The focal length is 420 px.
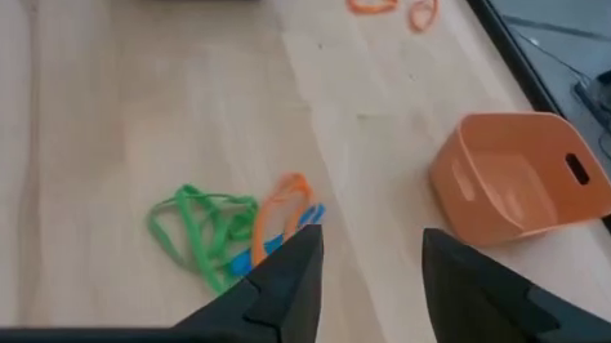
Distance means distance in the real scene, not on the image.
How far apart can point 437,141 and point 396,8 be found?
0.627 ft

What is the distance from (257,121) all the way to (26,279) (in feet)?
0.573

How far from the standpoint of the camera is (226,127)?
31.4cm

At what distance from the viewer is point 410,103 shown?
40.2cm

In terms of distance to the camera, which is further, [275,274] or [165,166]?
[165,166]

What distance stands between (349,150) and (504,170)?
166 mm

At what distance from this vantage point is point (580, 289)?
0.353 meters

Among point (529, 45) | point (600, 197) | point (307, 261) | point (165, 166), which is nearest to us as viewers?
point (307, 261)

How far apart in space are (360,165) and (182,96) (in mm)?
147

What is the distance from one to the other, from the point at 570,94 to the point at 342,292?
2382 mm

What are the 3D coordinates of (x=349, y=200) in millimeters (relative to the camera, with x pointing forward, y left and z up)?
(318, -34, -22)

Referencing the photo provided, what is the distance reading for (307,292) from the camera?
77 mm

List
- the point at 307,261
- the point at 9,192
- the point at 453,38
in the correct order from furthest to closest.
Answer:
the point at 453,38 > the point at 9,192 > the point at 307,261

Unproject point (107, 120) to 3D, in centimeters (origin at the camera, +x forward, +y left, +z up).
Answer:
(28.4, 13.0, 3.4)

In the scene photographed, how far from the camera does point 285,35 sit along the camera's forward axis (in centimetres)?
39.0

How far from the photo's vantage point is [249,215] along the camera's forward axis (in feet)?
0.906

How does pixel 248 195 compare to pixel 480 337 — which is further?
pixel 248 195

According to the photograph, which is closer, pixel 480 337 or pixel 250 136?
pixel 480 337

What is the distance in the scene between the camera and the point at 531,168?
0.404 meters

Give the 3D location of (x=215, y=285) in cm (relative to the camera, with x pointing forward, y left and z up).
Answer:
(24.1, 5.1, -6.5)

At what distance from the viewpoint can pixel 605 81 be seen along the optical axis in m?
2.342

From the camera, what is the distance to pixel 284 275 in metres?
0.075

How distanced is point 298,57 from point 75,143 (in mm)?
196
